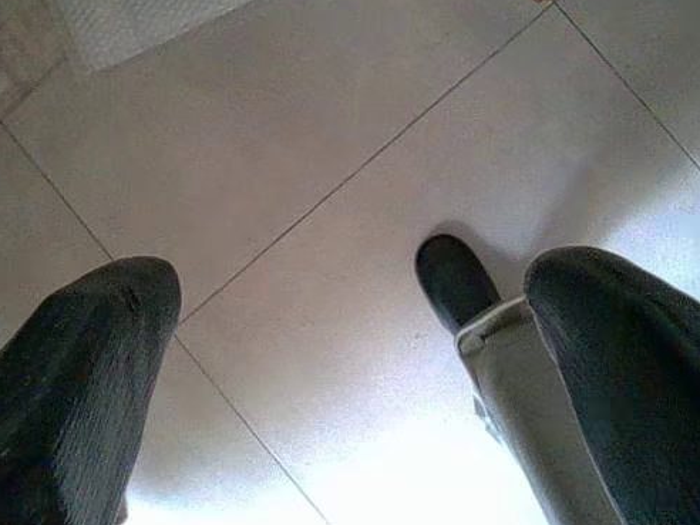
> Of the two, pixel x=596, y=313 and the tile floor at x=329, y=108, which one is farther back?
the tile floor at x=329, y=108
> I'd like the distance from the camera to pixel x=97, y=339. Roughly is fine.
approx. 7 cm
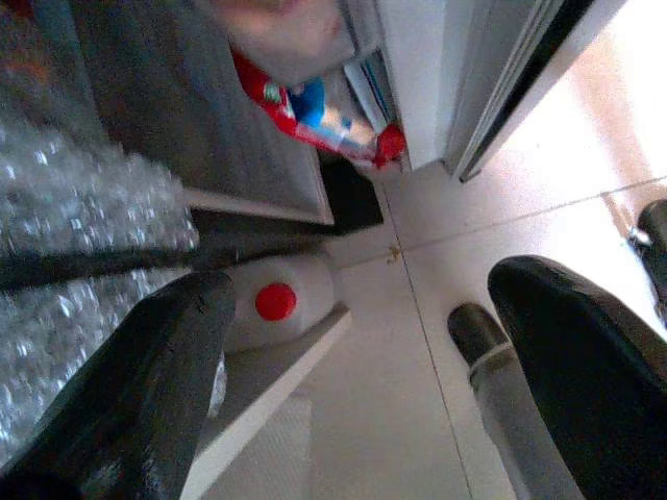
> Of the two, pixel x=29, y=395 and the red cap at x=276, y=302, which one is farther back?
the red cap at x=276, y=302
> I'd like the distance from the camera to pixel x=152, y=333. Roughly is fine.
approx. 7 cm
